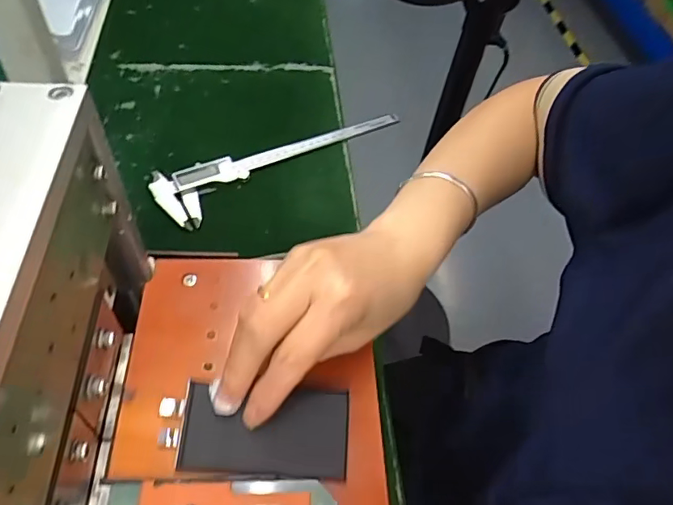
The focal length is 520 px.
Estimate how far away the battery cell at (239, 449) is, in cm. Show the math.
Endpoints: (182, 427), (348, 435)
True size ≈ 8.7 cm
Size in the image = √((348 − 182)² + (435 − 427)²) = 166 px
Distance from the camera = focal length × true size / size in the image = 520 × 8.7 / 166 = 27.3 cm
